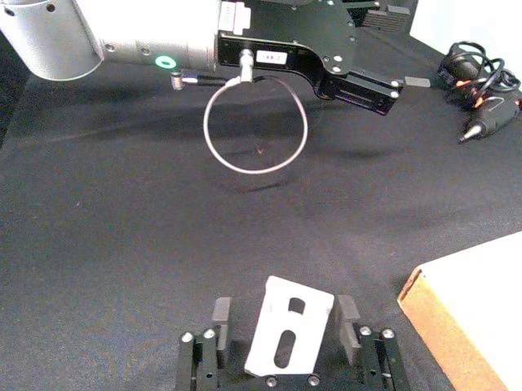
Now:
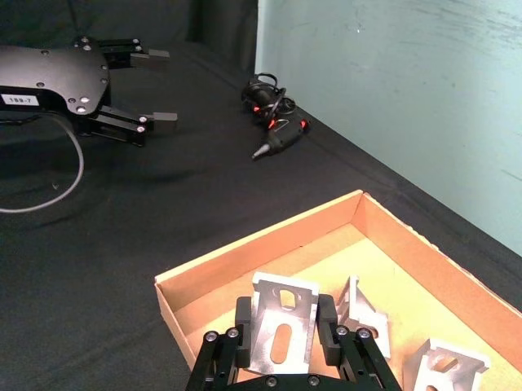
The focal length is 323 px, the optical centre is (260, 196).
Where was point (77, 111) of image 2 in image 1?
[332, 70]
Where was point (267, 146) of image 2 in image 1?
[479, 127]
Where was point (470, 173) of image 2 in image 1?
out of view
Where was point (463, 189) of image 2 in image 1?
out of view
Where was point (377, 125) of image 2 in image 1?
out of view
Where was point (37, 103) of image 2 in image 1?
[284, 62]
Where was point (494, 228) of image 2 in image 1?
out of view
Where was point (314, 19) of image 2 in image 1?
out of view
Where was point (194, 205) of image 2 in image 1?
[404, 187]
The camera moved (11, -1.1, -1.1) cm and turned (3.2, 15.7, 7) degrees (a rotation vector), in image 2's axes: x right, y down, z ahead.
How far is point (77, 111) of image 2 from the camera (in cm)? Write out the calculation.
In image 1: (332, 70)
Lens distortion: small
Without the rotation = (332, 70) rotated by (-3.2, -15.7, -7) degrees = (228, 90)
Shift in x = 228 − 77 = 151 px
Pixels from centre = 228 − 260 = -32 px
Depth = (focal length × move right − pixels from centre × move ahead) / shift = (323 × 11 − (-32) × (-1.1)) / 151 = (3553 − 35.2) / 151 = 3517.8 / 151 = 23.3 cm
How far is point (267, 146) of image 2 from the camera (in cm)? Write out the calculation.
In image 1: (479, 127)
Lens distortion: small
Without the rotation = (479, 127) rotated by (-3.2, -15.7, -7) degrees = (359, 135)
Shift in x = 359 − 267 = 92 px
Pixels from centre = 359 − 260 = 99 px
Depth = (focal length × move right − pixels from centre × move ahead) / shift = (323 × 11 − 99 × (-1.1)) / 92 = (3553 − (-108.9)) / 92 = 3661.9 / 92 = 39.8 cm
